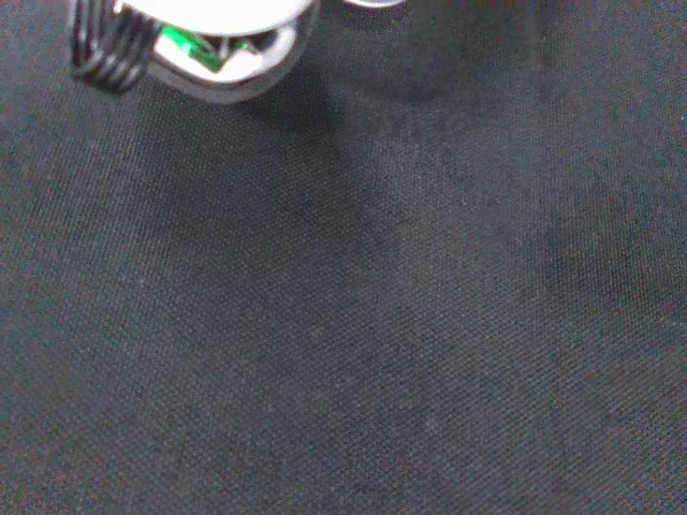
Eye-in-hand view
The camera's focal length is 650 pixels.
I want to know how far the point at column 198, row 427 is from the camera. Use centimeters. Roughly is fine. It's 10 cm away.
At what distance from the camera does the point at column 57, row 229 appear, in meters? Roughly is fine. The point at column 57, row 229 sits about 0.11 m away.
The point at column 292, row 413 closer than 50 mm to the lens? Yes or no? No.
